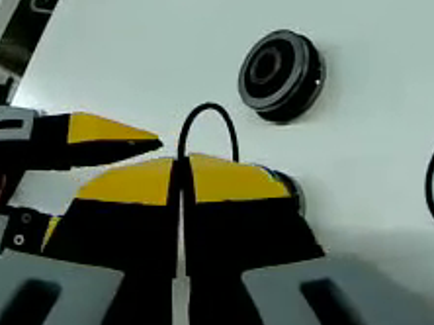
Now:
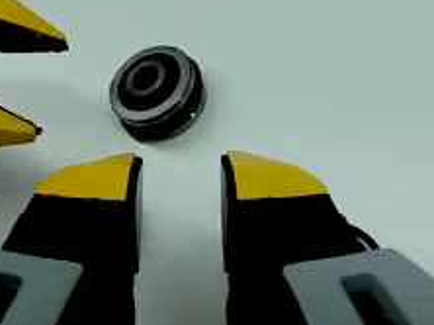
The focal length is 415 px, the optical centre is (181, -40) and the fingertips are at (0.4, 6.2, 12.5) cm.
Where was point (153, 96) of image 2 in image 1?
[276, 79]
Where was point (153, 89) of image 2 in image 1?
[274, 72]
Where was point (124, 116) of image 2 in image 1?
[256, 106]
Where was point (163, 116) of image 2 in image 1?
[290, 93]
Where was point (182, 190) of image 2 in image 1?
[334, 150]
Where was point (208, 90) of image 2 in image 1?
[325, 55]
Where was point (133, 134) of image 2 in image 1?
[270, 118]
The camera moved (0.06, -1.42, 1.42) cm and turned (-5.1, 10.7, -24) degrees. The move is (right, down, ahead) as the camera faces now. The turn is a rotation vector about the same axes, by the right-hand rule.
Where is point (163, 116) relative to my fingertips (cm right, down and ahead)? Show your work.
Same point in image 1: (290, 93)
Lens distortion: noticeable, but triangulation still works here
Without the rotation = (290, 93) rotated by (5.1, -10.7, 24) degrees = (158, 68)
Shift in y = 68 − 116 = -48 px
Pixels from centre = 68 − (-40) = 108 px
Depth = (focal length × move down − pixels from centre × move ahead) / shift = (415 × (-1.42) − 108 × 1.42) / (-48) = (-589.3 − 153.36) / (-48) = -742.66 / (-48) = 15.5 cm
Right of the camera ≈ -0.7 cm
Down from the camera ≈ 6.1 cm
Offset = (right, down, depth) − fingertips = (-0.7, 6.1, 15.5) − (0.4, 6.2, 12.5) = (-1.1, -0.1, 3.0) cm
Is that point where the fingertips would close? no
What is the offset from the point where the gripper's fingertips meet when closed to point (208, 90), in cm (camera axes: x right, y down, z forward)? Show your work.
Same point in image 1: (325, 55)
Lens distortion: too large to triangulate
Depth by eye ≈ 18.5 cm
Right of the camera ≈ 1.3 cm
Down from the camera ≈ 6.0 cm
Offset = (right, down, depth) − fingertips = (1.3, 6.0, 18.5) − (0.4, 6.2, 12.5) = (0.9, -0.2, 6.0) cm
Is that point where the fingertips would close? no
